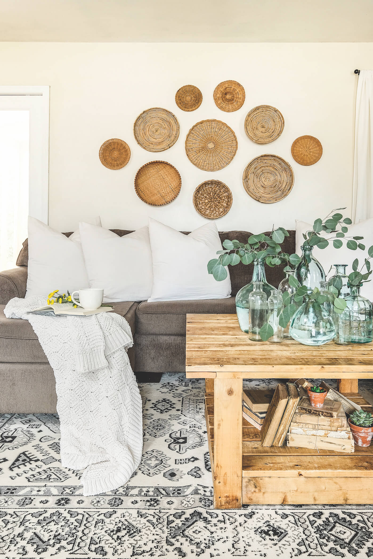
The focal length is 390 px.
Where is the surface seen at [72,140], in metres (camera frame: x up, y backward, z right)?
(1.16, -3.25, -0.95)

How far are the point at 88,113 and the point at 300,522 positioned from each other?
3.17m

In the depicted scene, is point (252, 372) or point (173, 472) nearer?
point (252, 372)

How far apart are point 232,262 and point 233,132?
2.13 meters

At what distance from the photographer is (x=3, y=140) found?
11.6 ft

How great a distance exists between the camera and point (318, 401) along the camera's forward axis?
1351 mm

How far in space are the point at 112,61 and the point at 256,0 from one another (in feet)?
4.05

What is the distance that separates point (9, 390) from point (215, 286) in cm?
132

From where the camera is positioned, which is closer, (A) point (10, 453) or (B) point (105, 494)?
(B) point (105, 494)

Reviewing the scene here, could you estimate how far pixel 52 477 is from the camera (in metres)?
1.40

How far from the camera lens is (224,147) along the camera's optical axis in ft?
10.5

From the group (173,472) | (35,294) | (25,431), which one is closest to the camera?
(173,472)

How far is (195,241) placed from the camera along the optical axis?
2.59 metres

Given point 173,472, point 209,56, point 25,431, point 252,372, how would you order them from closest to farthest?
point 252,372, point 173,472, point 25,431, point 209,56

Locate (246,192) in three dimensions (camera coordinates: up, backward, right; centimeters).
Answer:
(72, -321, 50)

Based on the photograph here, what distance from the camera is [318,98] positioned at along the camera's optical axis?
319cm

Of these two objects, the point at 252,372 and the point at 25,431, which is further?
the point at 25,431

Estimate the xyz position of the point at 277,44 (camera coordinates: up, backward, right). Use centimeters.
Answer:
(191, -315, 74)

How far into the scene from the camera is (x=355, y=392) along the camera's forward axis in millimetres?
1685

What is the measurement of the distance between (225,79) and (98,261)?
1881 millimetres

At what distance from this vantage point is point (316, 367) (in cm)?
113

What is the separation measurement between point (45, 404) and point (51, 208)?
1954 millimetres

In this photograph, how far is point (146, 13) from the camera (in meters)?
2.78
